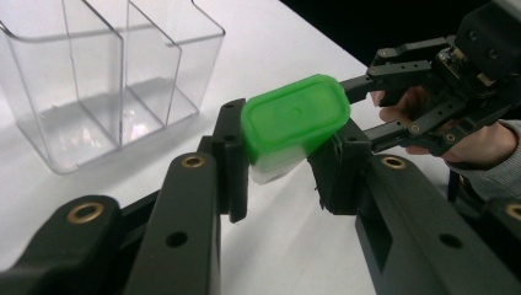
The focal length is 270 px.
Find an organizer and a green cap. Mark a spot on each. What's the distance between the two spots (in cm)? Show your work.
Organizer: pixel (107, 62), depth ~ 14.0 cm
Green cap: pixel (291, 117), depth ~ 7.9 cm
Difference across the image ~ 9.7 cm
Depth difference = 14.0 - 7.9 = 6.1 cm
Straight-line distance = sqrt(difference across the image**2 + depth difference**2) = sqrt(9.7**2 + 6.1**2) = 11.5 cm
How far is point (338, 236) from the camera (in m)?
0.232
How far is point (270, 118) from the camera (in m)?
0.079
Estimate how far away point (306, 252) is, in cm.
21.0
